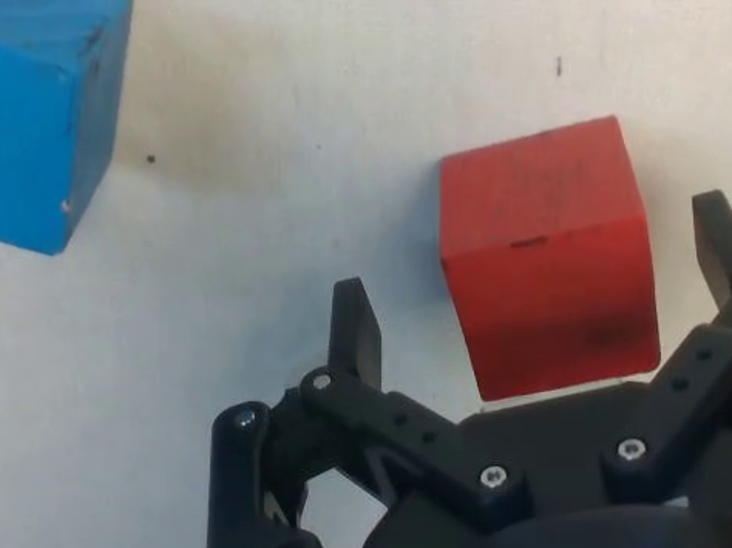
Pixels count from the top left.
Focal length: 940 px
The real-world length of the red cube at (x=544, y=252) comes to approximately 3 inches.
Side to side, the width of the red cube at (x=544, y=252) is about 2 inches.
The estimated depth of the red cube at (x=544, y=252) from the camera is 9 inches.
